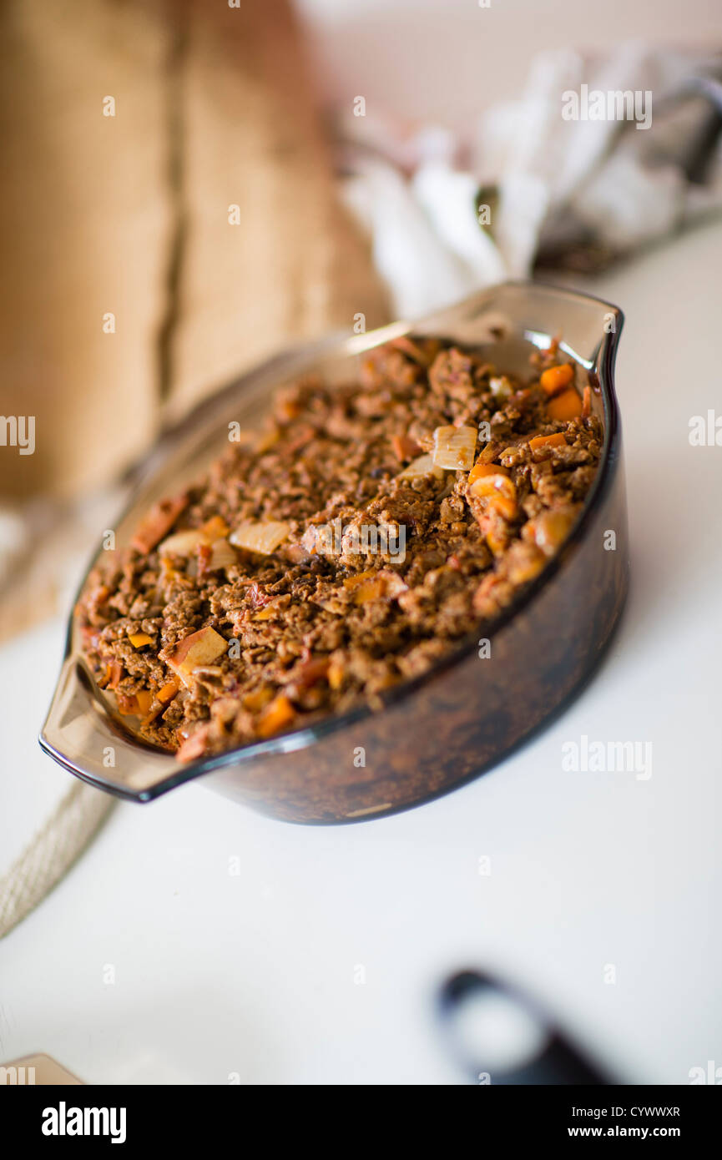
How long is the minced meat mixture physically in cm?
Approximately 20.9 centimeters.
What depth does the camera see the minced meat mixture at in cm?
About 43.7 centimeters from the camera.
